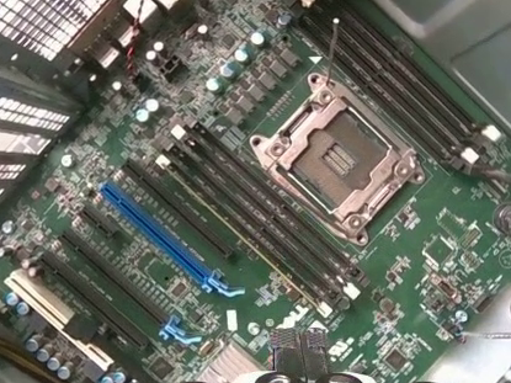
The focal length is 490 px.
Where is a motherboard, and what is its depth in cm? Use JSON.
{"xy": [255, 185], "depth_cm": 31.9}
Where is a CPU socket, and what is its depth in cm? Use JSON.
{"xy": [336, 159], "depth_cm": 32.1}
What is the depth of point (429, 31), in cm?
30.5
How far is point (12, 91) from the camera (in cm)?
22.6
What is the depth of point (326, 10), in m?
0.318
